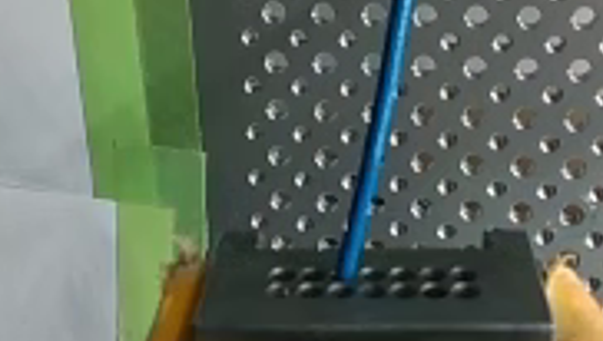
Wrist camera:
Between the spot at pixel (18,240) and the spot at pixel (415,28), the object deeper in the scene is the spot at pixel (18,240).
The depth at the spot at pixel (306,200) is 16.5 in.
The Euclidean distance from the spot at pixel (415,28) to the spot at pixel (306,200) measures 3.4 in.
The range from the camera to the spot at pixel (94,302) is 18.1 in.
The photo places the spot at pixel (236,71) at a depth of 15.9 in.
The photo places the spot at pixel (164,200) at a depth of 17.0 in.
